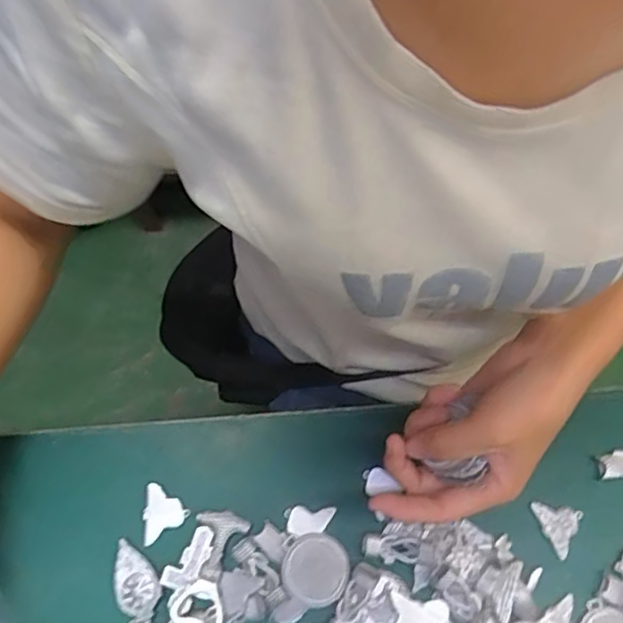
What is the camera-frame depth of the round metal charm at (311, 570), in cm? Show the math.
Opposite edges: (314, 532), (314, 608)
Real size parallel to the image plane ≈ 4.6 cm
Size in pixels = 608 - 532 = 76 px
Focal length ≈ 590 px
Distance from the camera = focal length × real size / size in pixels = 590 × 4.6 / 76 = 35.7 cm
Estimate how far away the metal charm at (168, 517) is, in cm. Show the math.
Opposite edges: (151, 482), (151, 545)
Real size parallel to the image plane ≈ 4.0 cm
Size in pixels = 545 - 482 = 63 px
Distance from the camera = focal length × real size / size in pixels = 590 × 4.0 / 63 = 37.5 cm
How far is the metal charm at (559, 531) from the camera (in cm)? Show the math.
Opposite edges: (529, 507), (579, 524)
Real size parallel to the image plane ≈ 3.3 cm
Size in pixels = √((579 - 529)² + (524 - 507)²) = 53 px
Distance from the camera = focal length × real size / size in pixels = 590 × 3.3 / 53 = 36.7 cm
